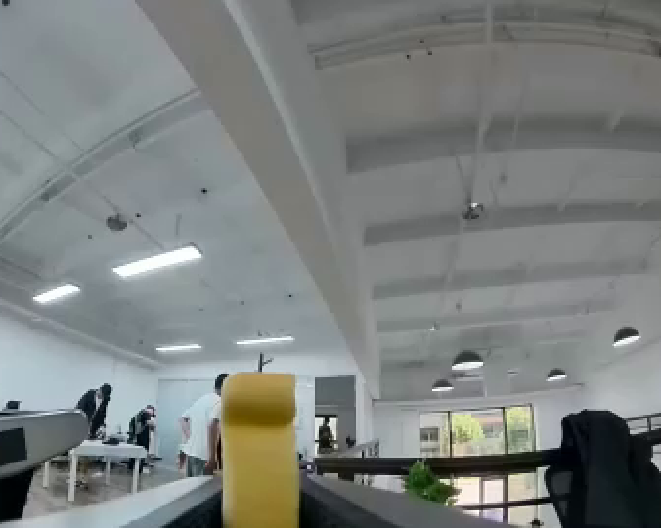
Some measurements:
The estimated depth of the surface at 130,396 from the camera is 19.2 ft.
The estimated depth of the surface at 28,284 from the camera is 12.7 ft.
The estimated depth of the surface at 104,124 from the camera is 7.2 ft.
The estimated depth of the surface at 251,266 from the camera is 16.4 ft.
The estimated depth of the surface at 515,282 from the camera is 17.8 ft.
